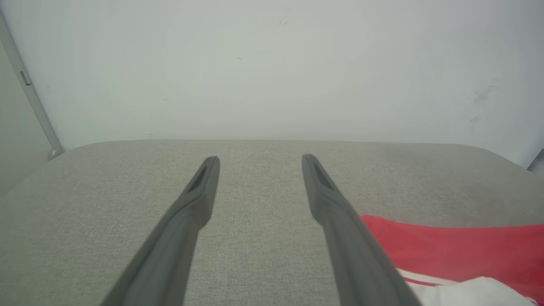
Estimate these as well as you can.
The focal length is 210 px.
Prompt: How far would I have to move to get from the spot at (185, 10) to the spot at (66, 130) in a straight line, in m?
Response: ~0.514 m

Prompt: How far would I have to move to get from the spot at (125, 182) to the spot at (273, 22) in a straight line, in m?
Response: ~0.482 m

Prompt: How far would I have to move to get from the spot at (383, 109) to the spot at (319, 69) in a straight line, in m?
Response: ~0.265 m

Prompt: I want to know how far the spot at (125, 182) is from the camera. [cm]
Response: ~32.7 cm

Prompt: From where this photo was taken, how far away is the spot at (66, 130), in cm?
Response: ~61.0 cm

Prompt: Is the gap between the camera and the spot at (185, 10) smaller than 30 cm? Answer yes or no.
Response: no

